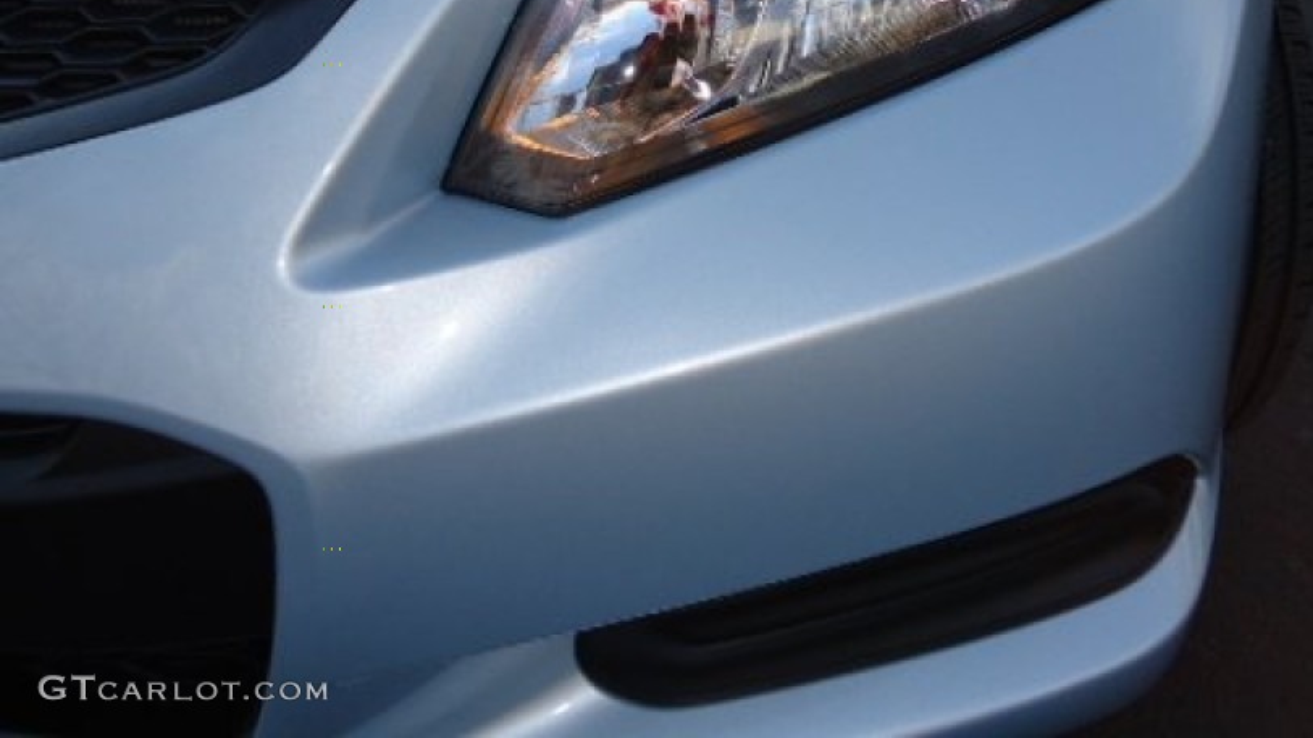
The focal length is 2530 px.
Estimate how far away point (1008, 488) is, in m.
1.471
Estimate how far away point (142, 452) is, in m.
1.404
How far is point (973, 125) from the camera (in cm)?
145.8
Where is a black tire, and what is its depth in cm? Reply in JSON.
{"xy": [1283, 213], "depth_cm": 184.0}
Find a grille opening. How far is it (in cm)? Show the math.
Location: (898, 598)
Opposite edges: (596, 682), (1186, 509)
Size in the image = √((1186 - 596)² + (682 - 509)²) = 615 px
Real size ≈ 36.3 cm
Distance = focal length · real size / size in the image = 2530 · 36.3 / 615 = 149.3 cm
